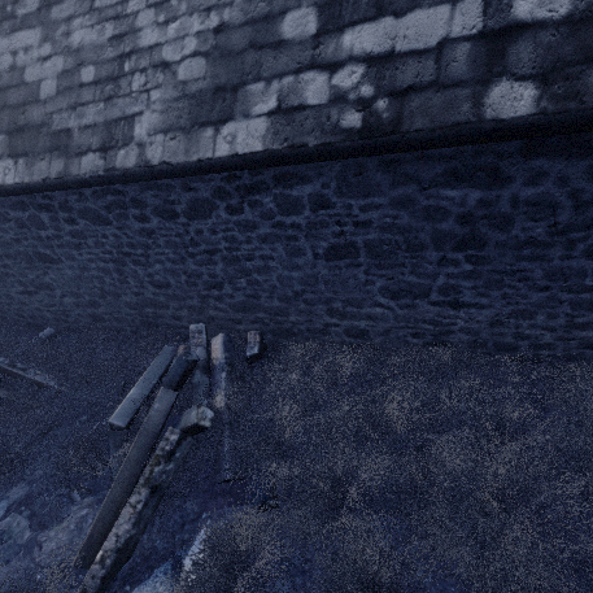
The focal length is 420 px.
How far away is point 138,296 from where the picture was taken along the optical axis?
6.39m

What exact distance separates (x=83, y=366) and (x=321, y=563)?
15.5 ft

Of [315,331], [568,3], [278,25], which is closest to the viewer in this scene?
[568,3]

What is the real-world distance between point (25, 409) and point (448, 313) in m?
6.08

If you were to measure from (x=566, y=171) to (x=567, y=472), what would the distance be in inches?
95.1

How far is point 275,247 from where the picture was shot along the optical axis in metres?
4.73

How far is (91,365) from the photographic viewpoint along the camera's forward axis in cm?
667

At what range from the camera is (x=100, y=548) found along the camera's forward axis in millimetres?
4239

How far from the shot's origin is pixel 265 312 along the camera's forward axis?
5.53 meters

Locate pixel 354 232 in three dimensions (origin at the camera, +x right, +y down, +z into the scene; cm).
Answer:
(60, -62, 419)

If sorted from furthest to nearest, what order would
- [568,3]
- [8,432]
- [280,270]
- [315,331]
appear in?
[8,432] → [315,331] → [280,270] → [568,3]

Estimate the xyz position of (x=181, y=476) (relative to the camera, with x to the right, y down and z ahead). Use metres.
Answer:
(-1.24, 1.98, 4.48)

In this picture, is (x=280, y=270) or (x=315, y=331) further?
(x=315, y=331)

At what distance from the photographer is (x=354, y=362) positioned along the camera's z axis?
16.7 feet

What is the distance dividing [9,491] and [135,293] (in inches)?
116

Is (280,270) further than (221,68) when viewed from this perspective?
Yes

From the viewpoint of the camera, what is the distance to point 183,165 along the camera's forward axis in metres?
4.25

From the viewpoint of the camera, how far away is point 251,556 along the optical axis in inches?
144

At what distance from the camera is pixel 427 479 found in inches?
149

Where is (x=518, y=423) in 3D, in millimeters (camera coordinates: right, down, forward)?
(2185, 1254, 3790)

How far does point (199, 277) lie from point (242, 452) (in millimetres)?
2326

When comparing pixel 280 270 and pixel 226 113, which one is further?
pixel 280 270

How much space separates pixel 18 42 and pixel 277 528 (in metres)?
6.39
